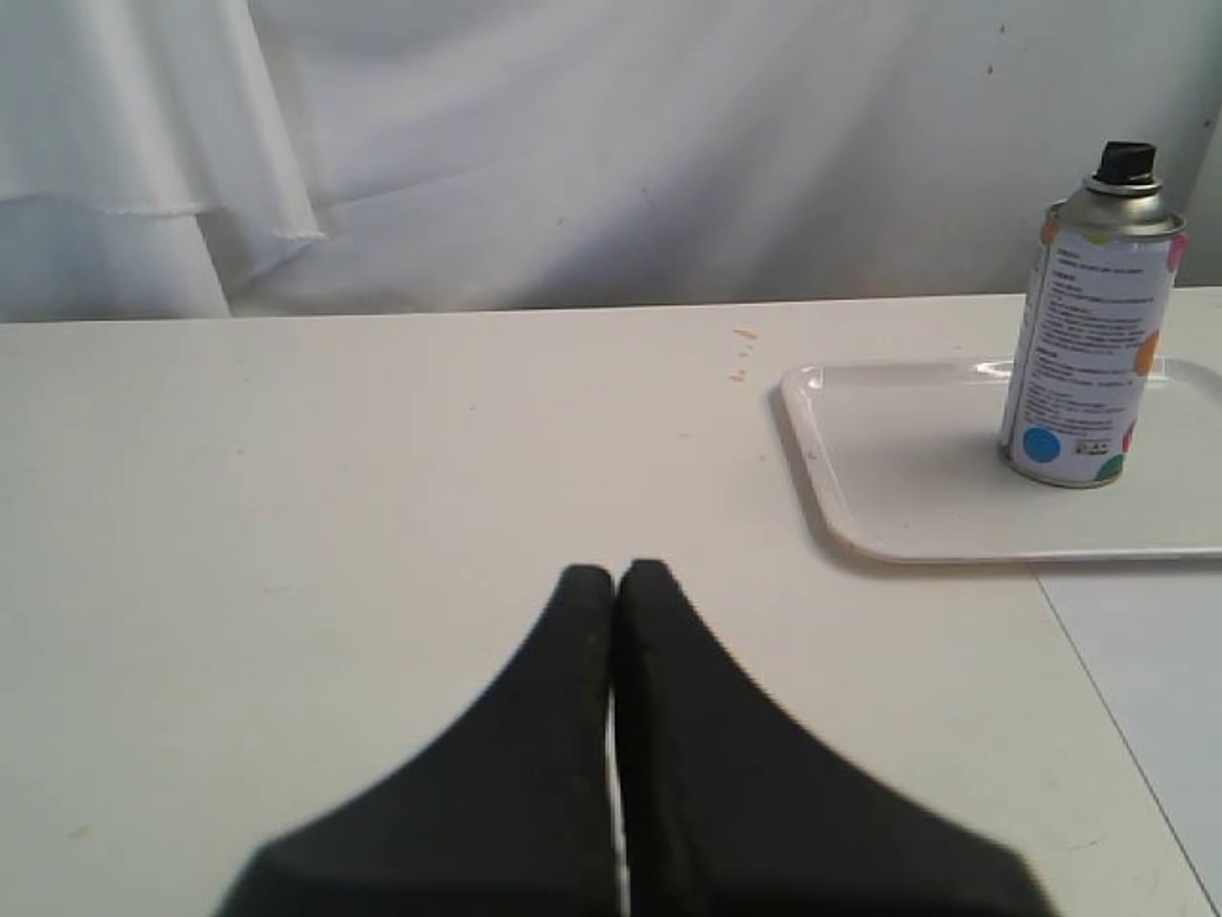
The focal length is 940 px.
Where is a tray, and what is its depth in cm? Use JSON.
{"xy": [909, 476], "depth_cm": 49.0}
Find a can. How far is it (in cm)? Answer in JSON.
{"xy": [1110, 253], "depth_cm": 41.6}
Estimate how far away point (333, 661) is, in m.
0.390
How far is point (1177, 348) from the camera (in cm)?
60.4
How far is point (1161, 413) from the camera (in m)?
0.536
